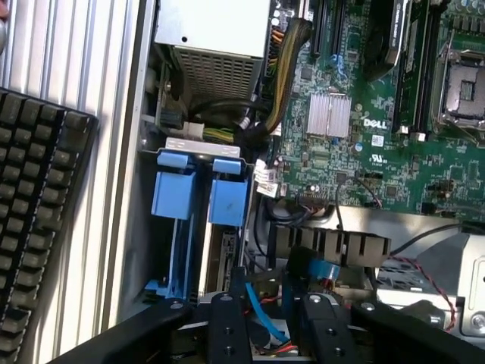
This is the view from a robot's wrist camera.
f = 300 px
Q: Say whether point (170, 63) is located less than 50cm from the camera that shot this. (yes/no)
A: yes
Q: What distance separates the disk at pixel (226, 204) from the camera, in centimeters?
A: roughly 18.1cm
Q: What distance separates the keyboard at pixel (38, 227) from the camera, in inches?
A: roughly 11.9in
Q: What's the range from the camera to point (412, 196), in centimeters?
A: roughly 33.2cm
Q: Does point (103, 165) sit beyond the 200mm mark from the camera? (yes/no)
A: yes
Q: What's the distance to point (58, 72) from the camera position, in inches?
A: roughly 13.0in
